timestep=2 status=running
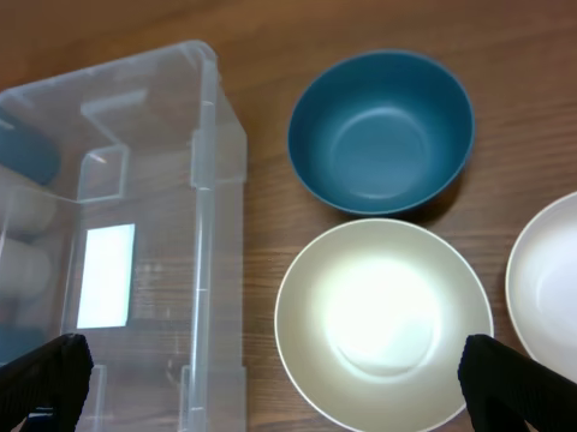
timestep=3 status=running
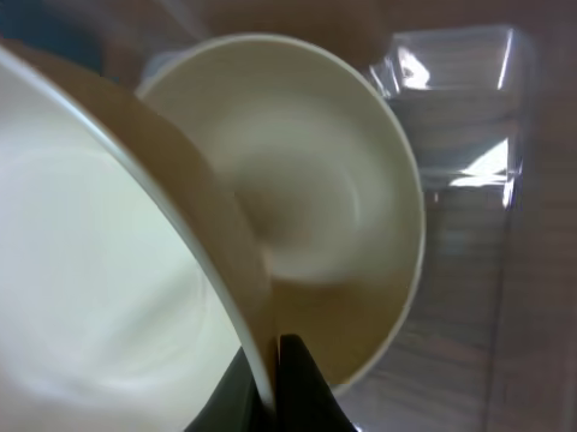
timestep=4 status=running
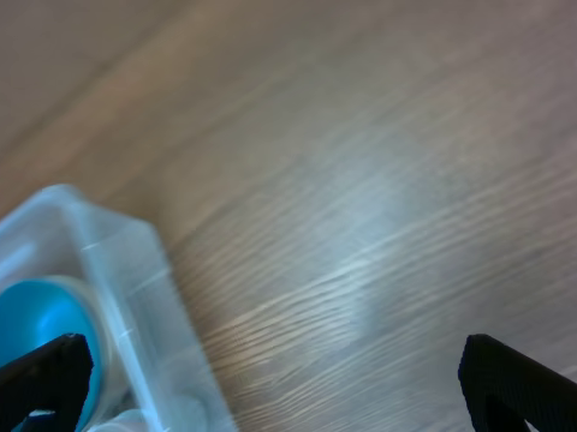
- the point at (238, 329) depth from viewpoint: 421 mm
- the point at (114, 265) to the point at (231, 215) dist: 158 mm
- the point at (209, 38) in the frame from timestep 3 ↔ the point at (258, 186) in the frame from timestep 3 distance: 123 mm
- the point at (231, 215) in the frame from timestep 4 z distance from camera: 437 mm
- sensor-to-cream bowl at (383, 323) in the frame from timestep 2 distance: 367 mm
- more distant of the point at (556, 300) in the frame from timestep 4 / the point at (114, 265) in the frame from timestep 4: the point at (114, 265) in the frame from timestep 4
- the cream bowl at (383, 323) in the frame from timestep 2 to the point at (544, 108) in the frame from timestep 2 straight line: 263 mm
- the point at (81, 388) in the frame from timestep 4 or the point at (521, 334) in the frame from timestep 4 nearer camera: the point at (81, 388) in the frame from timestep 4
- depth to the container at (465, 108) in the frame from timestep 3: 209 mm
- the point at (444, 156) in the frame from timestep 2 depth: 382 mm
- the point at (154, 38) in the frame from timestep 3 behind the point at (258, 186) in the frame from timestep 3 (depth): 64 mm
